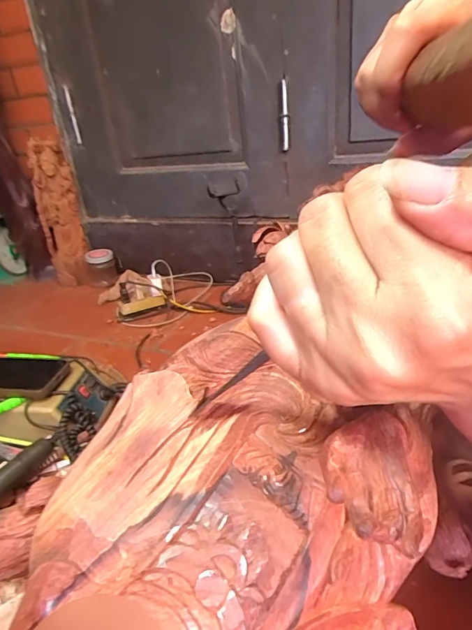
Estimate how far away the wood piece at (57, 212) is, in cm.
108.7
